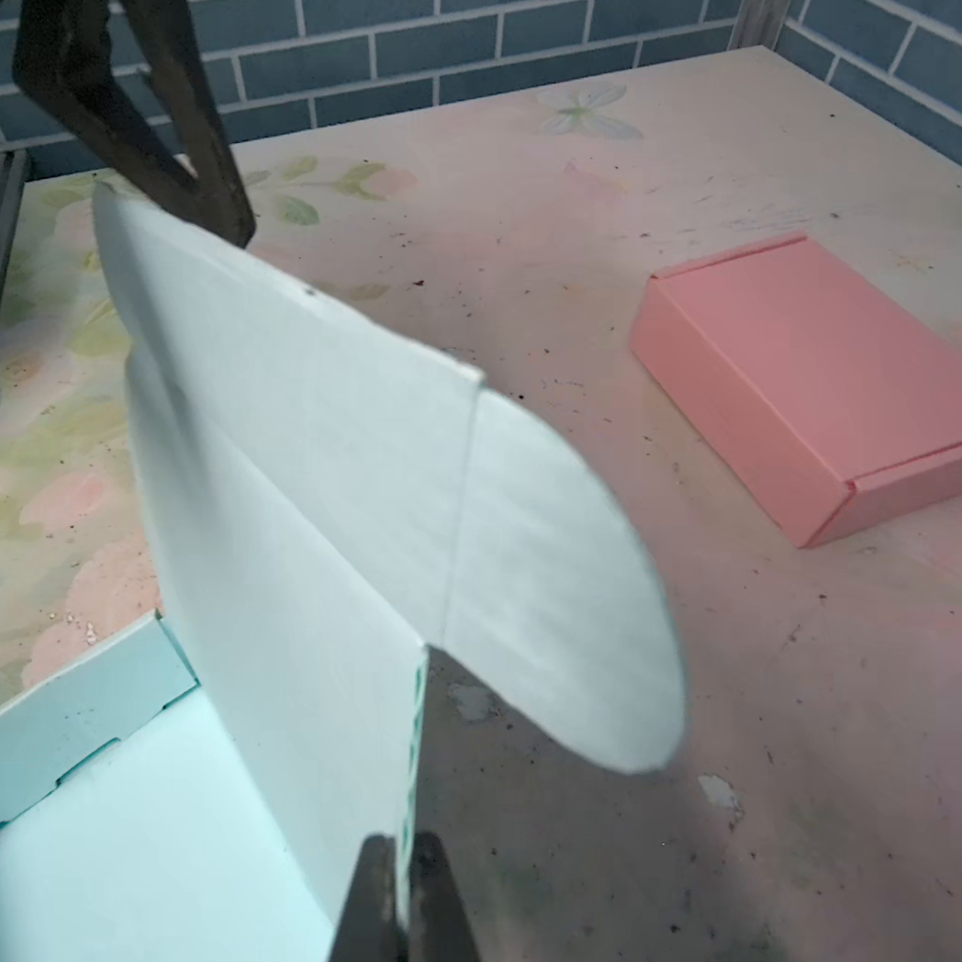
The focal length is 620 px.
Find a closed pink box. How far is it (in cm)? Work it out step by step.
Pixel: (833, 385)
Edge pixels: (715, 257), (936, 502)
Apparent span = sqrt((936 - 715)**2 + (502 - 257)**2) = 330 px
True span ~ 15.6 cm
Distance = focal length * true span / apparent span = 620 * 15.6 / 330 = 29.3 cm
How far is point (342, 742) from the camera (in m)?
0.119
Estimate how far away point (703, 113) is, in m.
0.538
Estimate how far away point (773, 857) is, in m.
0.218
